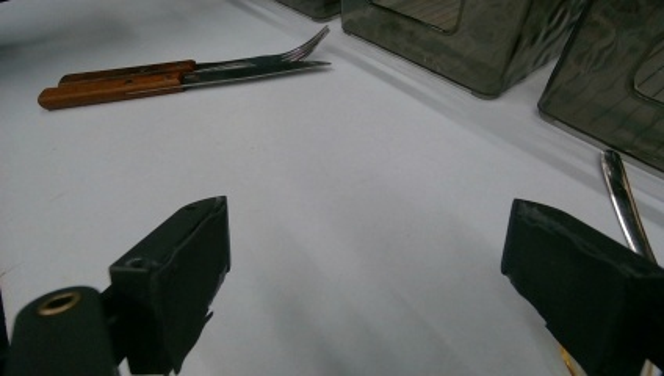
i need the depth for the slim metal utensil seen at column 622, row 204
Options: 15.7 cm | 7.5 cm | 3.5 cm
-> 15.7 cm
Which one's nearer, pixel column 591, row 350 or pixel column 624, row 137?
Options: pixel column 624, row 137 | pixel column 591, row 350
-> pixel column 591, row 350
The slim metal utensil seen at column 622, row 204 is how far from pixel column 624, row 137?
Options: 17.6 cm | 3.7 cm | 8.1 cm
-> 3.7 cm
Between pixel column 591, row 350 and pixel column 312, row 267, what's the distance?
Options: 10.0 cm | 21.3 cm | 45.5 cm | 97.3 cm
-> 10.0 cm
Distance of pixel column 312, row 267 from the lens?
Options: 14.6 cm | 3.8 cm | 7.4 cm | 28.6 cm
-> 14.6 cm
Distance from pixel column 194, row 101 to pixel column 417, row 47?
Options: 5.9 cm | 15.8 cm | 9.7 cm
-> 15.8 cm
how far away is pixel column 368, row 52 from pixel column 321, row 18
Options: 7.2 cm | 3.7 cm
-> 7.2 cm
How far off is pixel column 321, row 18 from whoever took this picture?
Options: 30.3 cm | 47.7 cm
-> 30.3 cm
